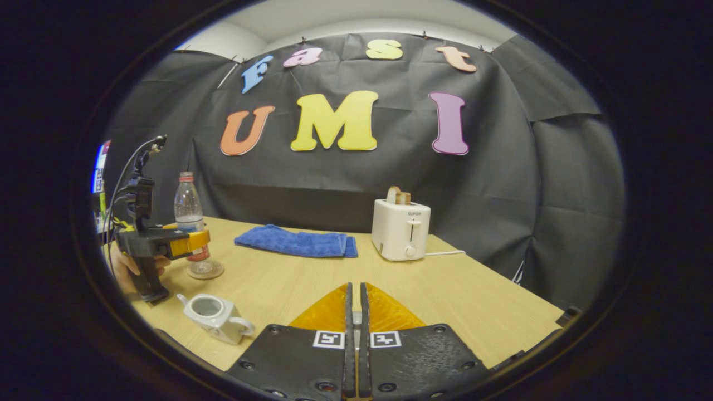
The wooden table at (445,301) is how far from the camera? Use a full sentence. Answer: Measured from the camera, the wooden table at (445,301) is 270 millimeters away.
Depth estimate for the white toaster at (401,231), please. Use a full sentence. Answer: The distance from the camera to the white toaster at (401,231) comes out to 453 millimeters.
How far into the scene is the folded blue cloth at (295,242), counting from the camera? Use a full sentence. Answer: Measured from the camera, the folded blue cloth at (295,242) is 532 millimeters away.
